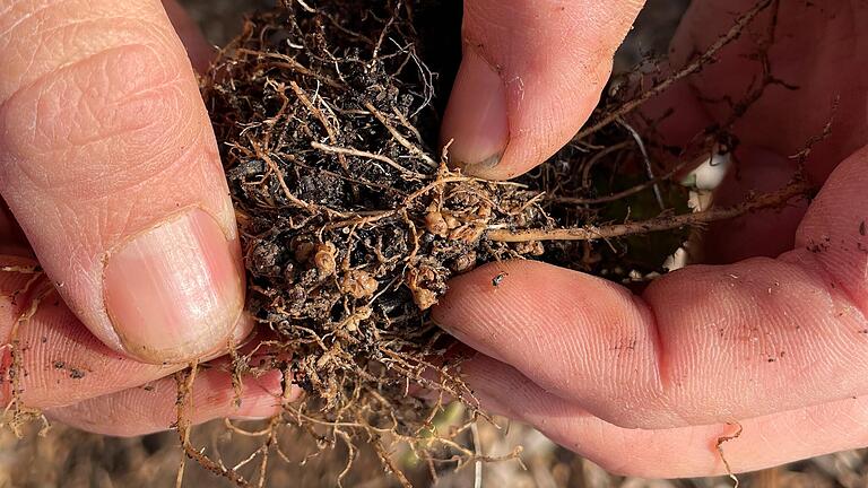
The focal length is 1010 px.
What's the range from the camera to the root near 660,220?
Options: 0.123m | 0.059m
0.123m
